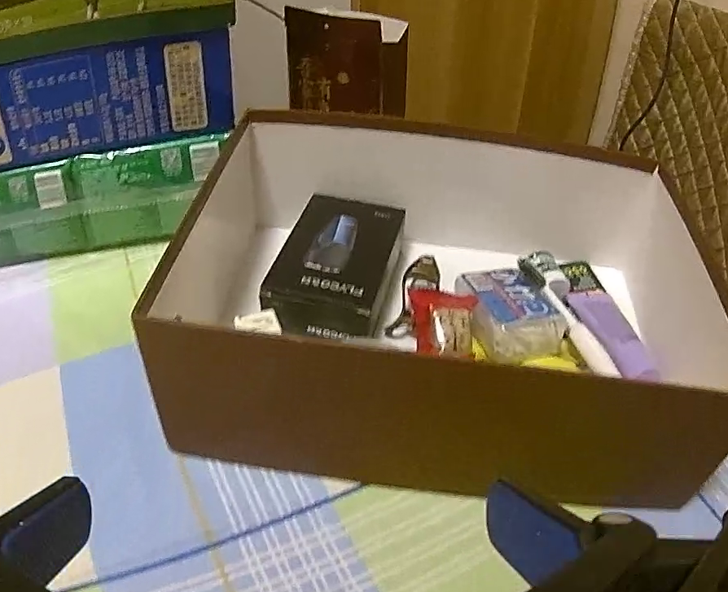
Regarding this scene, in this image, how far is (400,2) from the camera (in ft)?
2.201

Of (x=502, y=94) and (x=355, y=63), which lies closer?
(x=355, y=63)

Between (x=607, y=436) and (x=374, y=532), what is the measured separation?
14.1cm

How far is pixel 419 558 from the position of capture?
1.044ft

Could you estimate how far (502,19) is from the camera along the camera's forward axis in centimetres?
76.6

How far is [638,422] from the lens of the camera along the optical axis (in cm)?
28.5

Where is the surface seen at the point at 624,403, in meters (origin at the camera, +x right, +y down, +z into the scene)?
(0.130, 0.050, 0.277)

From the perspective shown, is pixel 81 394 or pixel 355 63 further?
pixel 355 63

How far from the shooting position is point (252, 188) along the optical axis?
49.9 cm

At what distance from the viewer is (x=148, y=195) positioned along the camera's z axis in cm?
47.1

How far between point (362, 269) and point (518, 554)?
1.047 feet

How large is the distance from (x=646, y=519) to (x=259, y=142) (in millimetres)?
397

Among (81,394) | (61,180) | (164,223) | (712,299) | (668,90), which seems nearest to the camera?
(712,299)

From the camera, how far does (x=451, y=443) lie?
313 mm

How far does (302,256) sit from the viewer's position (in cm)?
43.3

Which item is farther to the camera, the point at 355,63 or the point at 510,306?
the point at 355,63

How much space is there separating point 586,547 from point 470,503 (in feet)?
0.904

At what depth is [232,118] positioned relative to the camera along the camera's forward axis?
18.25 inches

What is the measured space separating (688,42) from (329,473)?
2.558 feet

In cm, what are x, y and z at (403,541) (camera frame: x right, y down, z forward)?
(2.5, 13.9, 32.6)

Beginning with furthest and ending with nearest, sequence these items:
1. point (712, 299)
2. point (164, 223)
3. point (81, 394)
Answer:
1. point (164, 223)
2. point (81, 394)
3. point (712, 299)

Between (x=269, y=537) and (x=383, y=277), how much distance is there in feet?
0.637

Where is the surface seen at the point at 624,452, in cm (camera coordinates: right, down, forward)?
(14.4, 8.2, 30.3)
